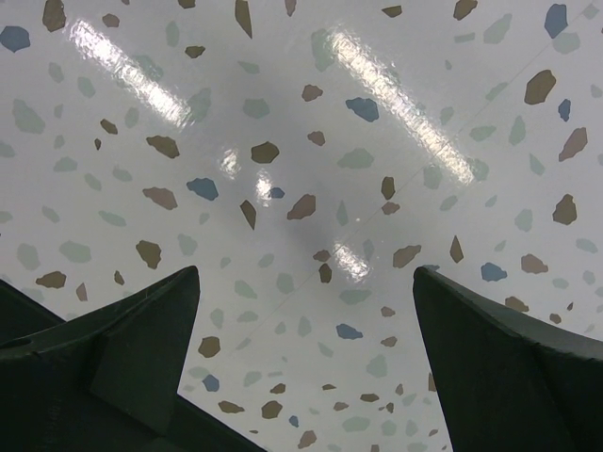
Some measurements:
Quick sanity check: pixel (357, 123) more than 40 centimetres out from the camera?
No
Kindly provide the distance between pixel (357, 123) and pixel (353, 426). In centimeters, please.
22.5 centimetres
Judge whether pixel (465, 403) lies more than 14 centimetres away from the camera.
No
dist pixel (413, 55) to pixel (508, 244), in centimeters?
13.0 centimetres
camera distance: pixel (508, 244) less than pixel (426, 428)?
Yes
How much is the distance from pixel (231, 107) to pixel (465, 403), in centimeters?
17.7 centimetres
